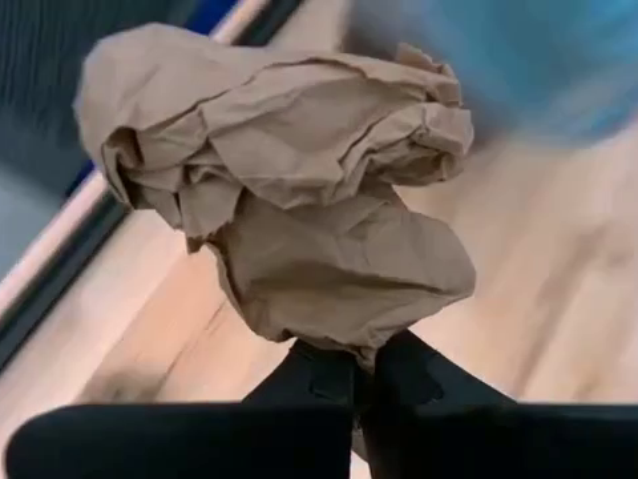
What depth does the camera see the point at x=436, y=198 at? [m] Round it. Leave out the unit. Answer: 0.39
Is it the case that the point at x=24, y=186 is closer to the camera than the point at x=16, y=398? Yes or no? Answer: No
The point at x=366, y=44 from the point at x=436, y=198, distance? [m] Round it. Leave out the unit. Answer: 0.16
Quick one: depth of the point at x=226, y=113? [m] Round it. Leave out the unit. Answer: 0.08
